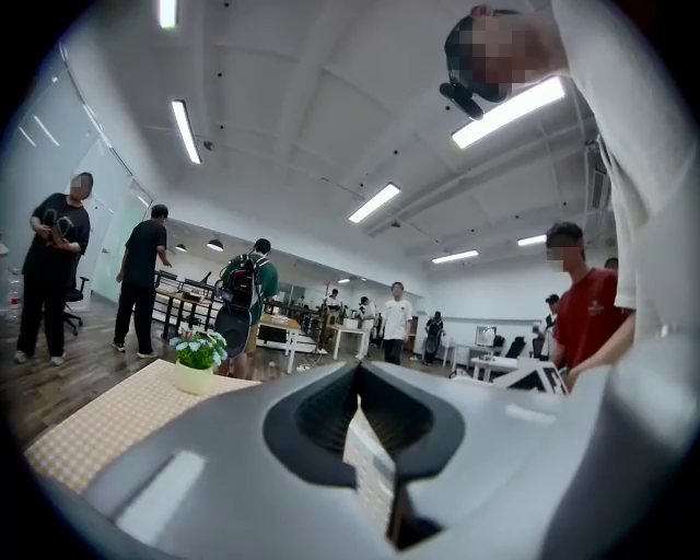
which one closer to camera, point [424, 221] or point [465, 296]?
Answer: point [424, 221]
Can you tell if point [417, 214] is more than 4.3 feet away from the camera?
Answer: yes
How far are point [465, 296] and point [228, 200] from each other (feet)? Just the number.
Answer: 21.1
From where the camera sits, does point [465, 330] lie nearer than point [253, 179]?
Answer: no
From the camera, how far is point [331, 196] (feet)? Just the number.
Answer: 11.2
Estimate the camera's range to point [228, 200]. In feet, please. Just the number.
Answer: 9.3
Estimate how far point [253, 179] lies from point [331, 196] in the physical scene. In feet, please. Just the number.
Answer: 6.1
